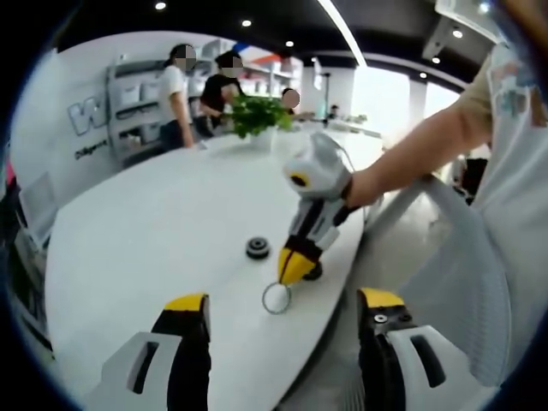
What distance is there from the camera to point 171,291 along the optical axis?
0.773 ft

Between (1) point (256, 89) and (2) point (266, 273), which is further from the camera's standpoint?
(1) point (256, 89)

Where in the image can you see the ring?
(276, 298)

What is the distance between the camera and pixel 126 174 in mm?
722

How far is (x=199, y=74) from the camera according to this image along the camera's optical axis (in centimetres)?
202.4

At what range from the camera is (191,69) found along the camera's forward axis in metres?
1.89

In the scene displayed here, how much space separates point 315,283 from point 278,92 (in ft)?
13.33

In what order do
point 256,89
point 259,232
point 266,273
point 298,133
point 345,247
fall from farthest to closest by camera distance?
point 256,89 → point 298,133 → point 259,232 → point 345,247 → point 266,273

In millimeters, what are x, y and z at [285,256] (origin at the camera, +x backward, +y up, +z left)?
(-236, -61, -7)

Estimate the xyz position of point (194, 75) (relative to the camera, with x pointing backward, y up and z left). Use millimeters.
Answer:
(-1980, 2052, 1299)

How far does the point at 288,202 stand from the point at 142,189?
55.5 cm

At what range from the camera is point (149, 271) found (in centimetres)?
26.1

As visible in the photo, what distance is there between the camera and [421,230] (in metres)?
0.23

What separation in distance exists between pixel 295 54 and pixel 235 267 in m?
5.10

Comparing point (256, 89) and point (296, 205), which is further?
point (256, 89)

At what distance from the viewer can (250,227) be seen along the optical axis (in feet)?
1.26

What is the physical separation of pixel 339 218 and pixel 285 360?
19.1 cm

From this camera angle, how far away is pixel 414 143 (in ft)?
0.67
